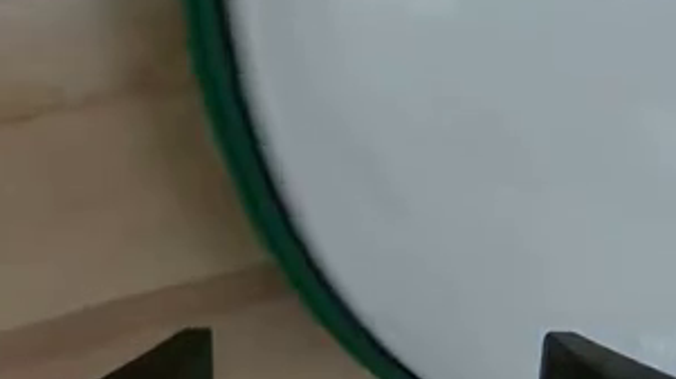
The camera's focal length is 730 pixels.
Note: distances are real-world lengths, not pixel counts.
How distant is the spot at pixel (115, 23) from the spot at pixel (324, 281)?
=> ~68mm.
How far is it from the spot at pixel (504, 151) over to the spot at pixel (70, 7)?
=> ~99mm.
camera to the spot at pixel (16, 279) distance pls
=> ~146mm.
Quick one: depth of the spot at pixel (70, 7)?
=> ~144mm.
Give me the depth of the spot at pixel (324, 281).
=> ~139mm.
depth from camera for the spot at pixel (115, 23)
=> ~148mm.
